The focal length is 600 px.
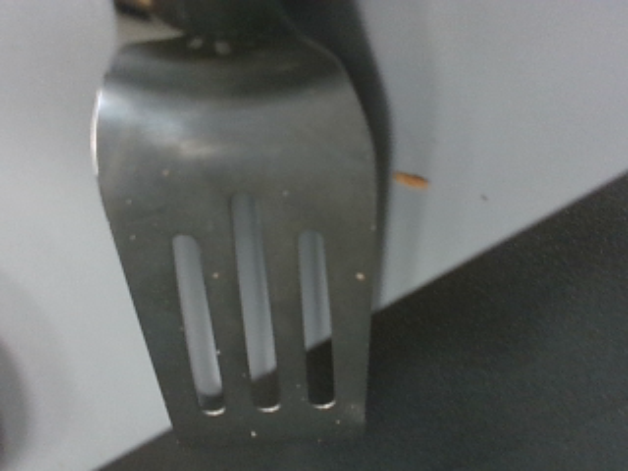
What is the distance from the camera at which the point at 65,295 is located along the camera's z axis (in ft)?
0.375

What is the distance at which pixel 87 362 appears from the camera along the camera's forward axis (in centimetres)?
12.5

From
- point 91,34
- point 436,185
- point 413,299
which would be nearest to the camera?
point 91,34

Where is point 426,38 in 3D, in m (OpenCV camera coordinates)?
(0.016, -0.030, 0.092)

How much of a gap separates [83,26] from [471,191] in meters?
0.069

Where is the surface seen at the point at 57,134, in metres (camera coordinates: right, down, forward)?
(-0.042, -0.016, 0.095)

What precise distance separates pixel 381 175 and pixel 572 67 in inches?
1.37

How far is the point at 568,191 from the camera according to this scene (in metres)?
0.111

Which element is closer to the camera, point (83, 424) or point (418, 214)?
point (418, 214)

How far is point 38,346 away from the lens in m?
0.121

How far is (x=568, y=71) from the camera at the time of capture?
9.7 cm

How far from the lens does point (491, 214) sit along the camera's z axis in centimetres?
11.3

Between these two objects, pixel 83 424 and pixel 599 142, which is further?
pixel 83 424

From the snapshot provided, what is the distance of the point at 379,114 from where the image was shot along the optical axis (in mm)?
99

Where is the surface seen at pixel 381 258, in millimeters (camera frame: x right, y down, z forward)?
(11, 5, 117)

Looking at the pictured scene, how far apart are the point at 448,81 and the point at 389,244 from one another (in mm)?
33

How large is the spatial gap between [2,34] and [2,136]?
0.016 m

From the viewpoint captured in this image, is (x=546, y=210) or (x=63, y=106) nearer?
(x=63, y=106)

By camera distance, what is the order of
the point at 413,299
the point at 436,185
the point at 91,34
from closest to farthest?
1. the point at 91,34
2. the point at 436,185
3. the point at 413,299

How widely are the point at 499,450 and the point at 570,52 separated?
188mm

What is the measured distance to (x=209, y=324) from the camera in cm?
11.6

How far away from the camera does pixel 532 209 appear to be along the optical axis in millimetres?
113

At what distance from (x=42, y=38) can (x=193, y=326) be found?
0.057 metres
